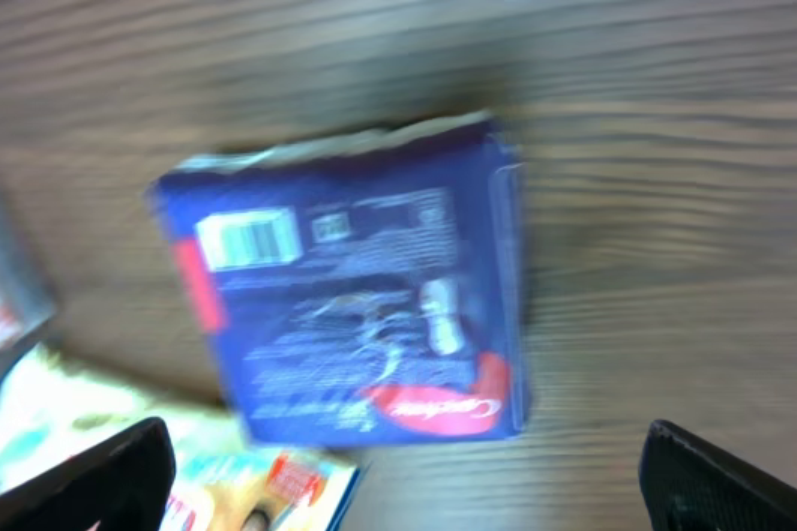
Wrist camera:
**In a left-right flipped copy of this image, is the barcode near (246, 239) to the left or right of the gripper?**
right

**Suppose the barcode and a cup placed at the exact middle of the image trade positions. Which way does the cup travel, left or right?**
left

